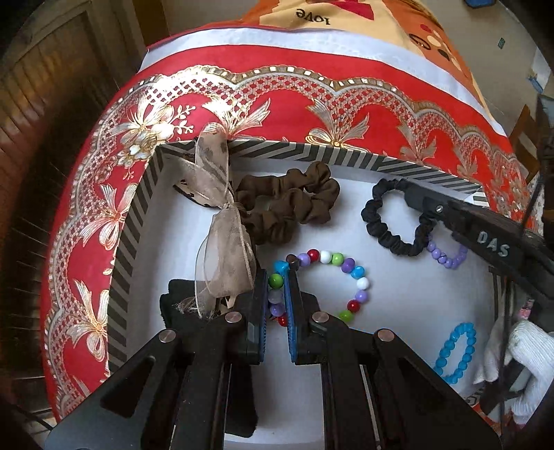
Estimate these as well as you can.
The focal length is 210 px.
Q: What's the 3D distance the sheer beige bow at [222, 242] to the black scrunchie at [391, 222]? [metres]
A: 0.139
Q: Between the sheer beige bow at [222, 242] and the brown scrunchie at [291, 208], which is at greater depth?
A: brown scrunchie
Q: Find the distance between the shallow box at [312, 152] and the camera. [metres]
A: 0.151
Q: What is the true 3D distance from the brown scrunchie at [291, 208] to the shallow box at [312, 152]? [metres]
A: 0.047
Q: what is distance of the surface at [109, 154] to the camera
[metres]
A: 0.182
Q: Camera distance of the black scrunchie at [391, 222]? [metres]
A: 0.163
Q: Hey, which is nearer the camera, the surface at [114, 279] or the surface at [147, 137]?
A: surface at [114, 279]
